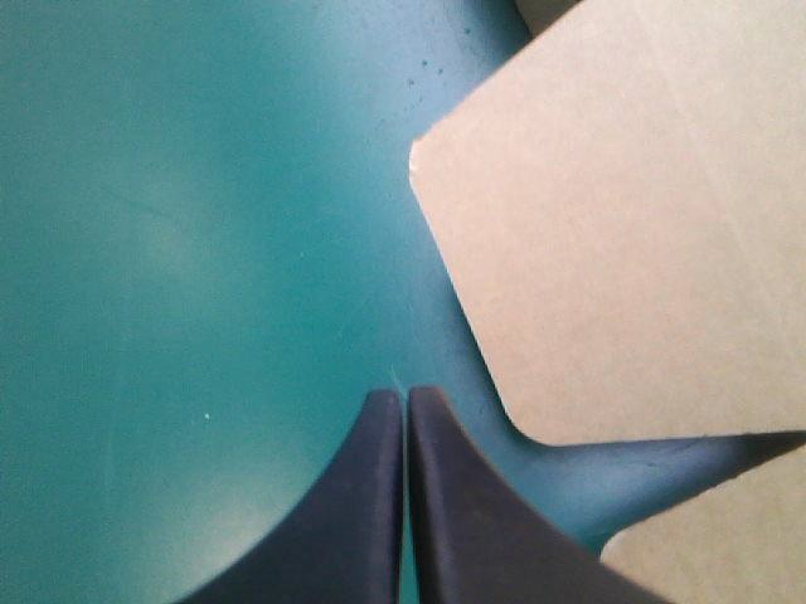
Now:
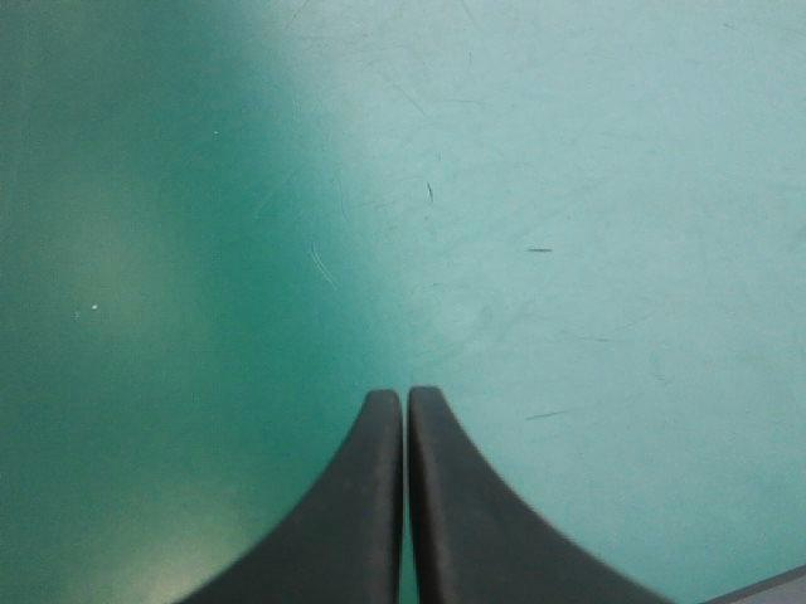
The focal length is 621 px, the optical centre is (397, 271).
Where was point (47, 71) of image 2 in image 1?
[153, 187]
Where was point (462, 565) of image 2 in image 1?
on the gripper
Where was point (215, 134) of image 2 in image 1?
[304, 251]
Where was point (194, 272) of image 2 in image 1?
[292, 384]
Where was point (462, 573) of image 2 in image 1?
on the gripper
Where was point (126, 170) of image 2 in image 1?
[229, 286]
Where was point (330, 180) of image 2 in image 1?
[406, 299]
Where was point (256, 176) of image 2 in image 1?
[341, 294]
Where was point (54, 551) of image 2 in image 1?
out of view
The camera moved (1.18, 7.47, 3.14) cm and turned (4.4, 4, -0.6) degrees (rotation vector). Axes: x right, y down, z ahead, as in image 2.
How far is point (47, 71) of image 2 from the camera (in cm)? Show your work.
In image 1: (153, 187)
Lens distortion: small
Corrected for the turn = (153, 187) rotated by (-4.4, -4, 0.6) degrees = (104, 231)
Shift in y = 231 − 71 = 160 px
Pixels from centre = 231 − 271 = -40 px
Depth = (focal length × move down − pixels from centre × move ahead) ÷ shift = (621 × 7.47 − (-40) × 3.14) ÷ 160 = (4638.87 − (-125.6)) ÷ 160 = 4764.47 ÷ 160 = 29.8 cm
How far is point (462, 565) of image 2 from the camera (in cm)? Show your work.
In image 1: it moves with the camera, so can't triangulate
Depth by eye ≈ 6.4 cm
